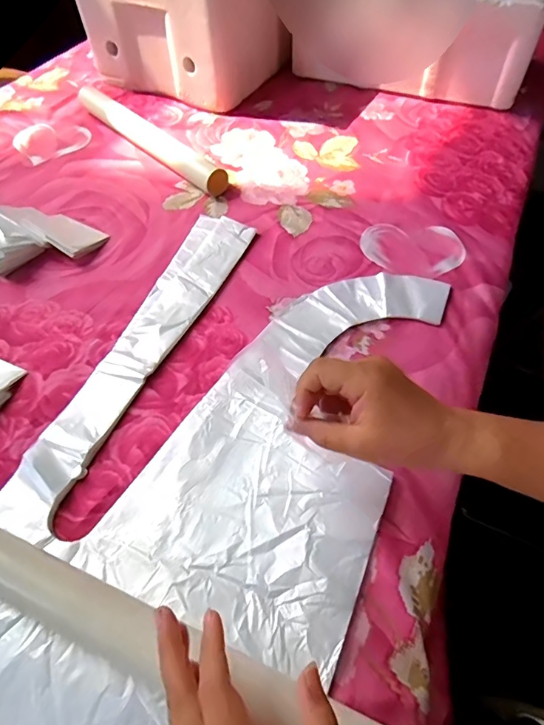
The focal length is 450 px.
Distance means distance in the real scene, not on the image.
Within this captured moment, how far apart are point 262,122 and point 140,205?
26.8cm

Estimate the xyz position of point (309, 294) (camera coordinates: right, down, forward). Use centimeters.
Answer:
(4.3, -7.7, 51.9)

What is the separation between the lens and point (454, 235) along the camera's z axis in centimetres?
57.8

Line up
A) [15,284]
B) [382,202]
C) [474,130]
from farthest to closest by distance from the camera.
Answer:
[474,130], [382,202], [15,284]

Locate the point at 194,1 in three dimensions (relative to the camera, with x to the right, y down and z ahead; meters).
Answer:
(-0.109, -0.512, 0.644)

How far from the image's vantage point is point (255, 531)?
36.9cm

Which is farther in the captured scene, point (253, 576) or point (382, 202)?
point (382, 202)

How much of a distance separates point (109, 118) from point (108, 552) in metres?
0.66

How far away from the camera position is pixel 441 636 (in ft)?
1.35

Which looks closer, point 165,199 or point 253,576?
point 253,576

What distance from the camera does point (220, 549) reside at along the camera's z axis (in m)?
0.36

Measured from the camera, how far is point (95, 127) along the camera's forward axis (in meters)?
0.74

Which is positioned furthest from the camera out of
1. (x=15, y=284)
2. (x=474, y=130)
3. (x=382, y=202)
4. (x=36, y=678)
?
(x=474, y=130)

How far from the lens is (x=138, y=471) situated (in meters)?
0.41

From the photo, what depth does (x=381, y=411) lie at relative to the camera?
294 mm

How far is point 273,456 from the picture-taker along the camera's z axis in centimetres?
40.7

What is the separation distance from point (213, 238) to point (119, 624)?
432 millimetres

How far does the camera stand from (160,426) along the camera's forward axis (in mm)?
433

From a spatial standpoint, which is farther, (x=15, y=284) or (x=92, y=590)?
(x=15, y=284)

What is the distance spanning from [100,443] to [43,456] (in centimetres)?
4.7

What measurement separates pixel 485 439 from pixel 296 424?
0.12 m

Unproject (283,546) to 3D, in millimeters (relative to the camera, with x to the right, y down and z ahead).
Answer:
(9, 147, 361)

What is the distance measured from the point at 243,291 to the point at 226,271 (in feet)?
0.12
